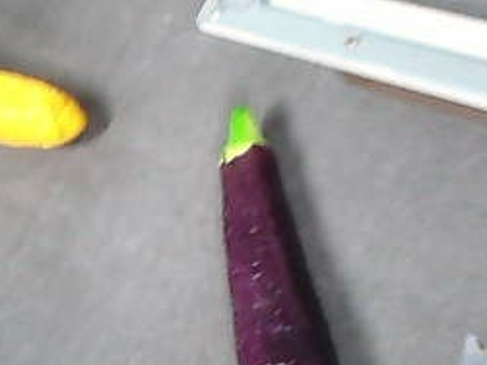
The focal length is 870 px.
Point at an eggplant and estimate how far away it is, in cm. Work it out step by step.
Pixel: (284, 350)
Endpoints: (229, 288), (306, 267)
Apparent span = √((306 − 229)² + (288 − 267)²) = 80 px
Real span ≈ 3.8 cm
Depth = focal length × real span ÷ apparent span = 870 × 3.8 ÷ 80 = 41.3 cm
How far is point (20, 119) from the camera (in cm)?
48.9
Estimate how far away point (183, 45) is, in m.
0.508
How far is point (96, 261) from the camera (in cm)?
48.3
